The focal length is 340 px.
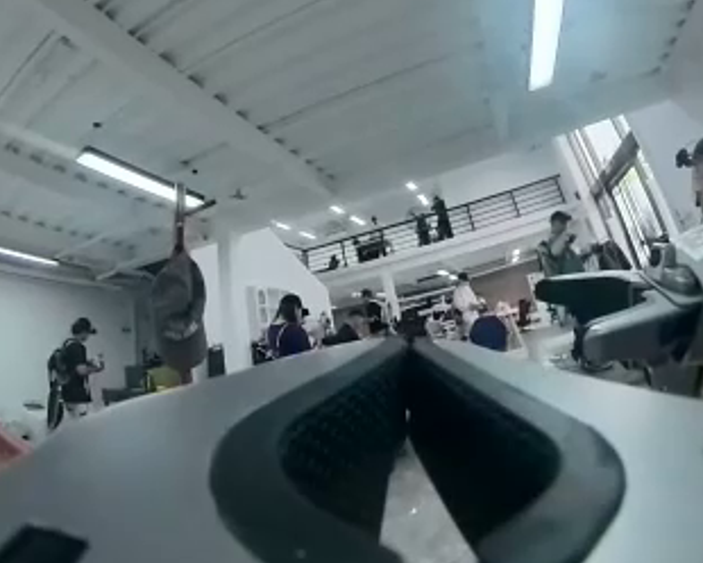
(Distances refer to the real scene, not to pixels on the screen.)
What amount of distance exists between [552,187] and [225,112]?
16.275 ft

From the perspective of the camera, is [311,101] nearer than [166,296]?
No

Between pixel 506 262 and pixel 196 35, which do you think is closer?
pixel 196 35

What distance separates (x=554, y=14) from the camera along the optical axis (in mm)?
1203

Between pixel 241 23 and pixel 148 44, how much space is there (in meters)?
0.581

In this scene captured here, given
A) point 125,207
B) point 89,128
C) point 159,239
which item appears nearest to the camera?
point 89,128

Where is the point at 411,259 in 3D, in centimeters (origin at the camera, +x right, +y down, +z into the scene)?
(88.5, -30.2, 507.8)

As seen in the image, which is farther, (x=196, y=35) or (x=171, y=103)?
(x=171, y=103)

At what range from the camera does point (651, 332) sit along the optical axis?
199mm

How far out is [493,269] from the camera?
16.978ft

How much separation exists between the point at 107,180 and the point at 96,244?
2062 mm

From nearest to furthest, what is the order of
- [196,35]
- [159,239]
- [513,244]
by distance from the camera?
[196,35] → [159,239] → [513,244]

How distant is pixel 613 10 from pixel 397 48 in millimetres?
1686

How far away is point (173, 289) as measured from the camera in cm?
81.5

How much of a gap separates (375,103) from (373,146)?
70.5cm

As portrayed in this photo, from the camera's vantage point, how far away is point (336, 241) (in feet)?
16.274

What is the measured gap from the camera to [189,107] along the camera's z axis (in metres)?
1.902

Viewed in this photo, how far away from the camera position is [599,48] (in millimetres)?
1896

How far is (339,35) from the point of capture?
167.6cm

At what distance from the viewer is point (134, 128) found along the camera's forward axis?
2293 millimetres

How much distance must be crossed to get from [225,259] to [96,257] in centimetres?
232.5

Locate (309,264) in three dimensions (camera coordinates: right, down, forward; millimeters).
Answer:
(-638, -247, 5303)

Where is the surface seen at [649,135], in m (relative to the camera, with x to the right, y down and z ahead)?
(3.783, -1.618, 3.082)
